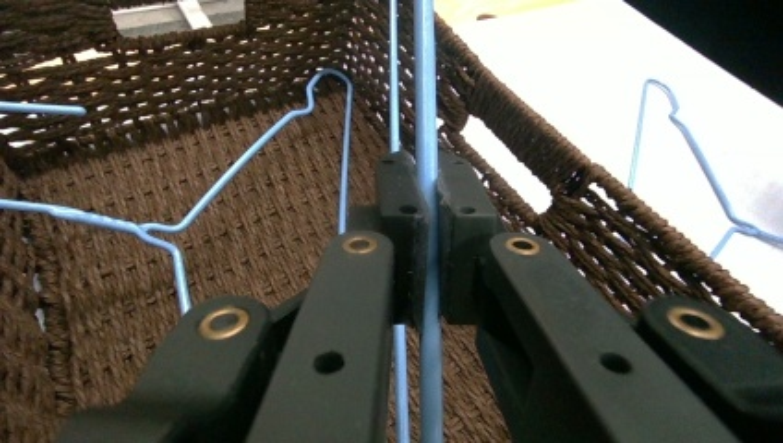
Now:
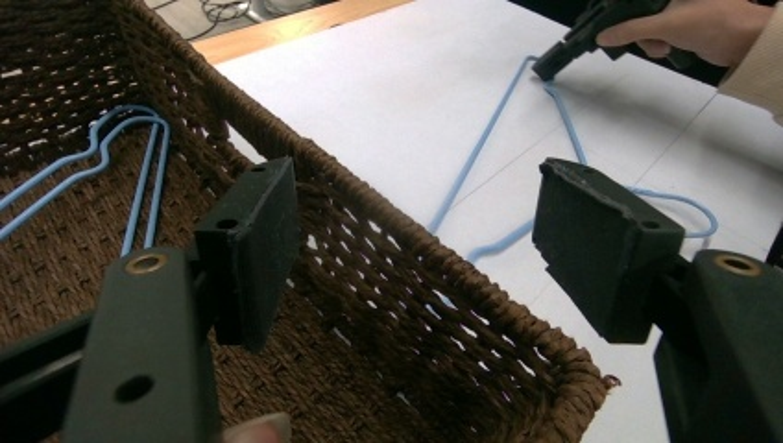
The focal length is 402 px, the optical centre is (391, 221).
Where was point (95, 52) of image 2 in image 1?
[325, 18]
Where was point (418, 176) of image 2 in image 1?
hidden
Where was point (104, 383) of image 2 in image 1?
on the gripper
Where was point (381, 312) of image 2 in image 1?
hidden
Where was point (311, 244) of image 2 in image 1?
hidden
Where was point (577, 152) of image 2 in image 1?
[719, 196]
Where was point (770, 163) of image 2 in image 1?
out of view
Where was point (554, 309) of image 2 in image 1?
hidden
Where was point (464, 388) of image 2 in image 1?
hidden
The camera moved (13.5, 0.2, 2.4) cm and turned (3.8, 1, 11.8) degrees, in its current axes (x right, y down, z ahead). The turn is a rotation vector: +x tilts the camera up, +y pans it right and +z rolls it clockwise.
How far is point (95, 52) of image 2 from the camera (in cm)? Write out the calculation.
Same point in image 1: (325, 18)
Lens distortion: small
Without the rotation = (325, 18) rotated by (-3.8, -1, -11.8) degrees = (283, 67)
Disparity in x = 283 - 95 = 188 px
Pixels from centre = 283 - 391 = -108 px
Depth = (focal length × move right - pixels from centre × move ahead) / disparity = (402 × 13.5 - (-108) × 2.4) / 188 = (5427 - (-259.2)) / 188 = 5686.2 / 188 = 30.2 cm
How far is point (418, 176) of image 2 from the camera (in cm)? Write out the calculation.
Same point in image 1: hidden, so can't triangulate
Estimated depth ≈ 34.2 cm
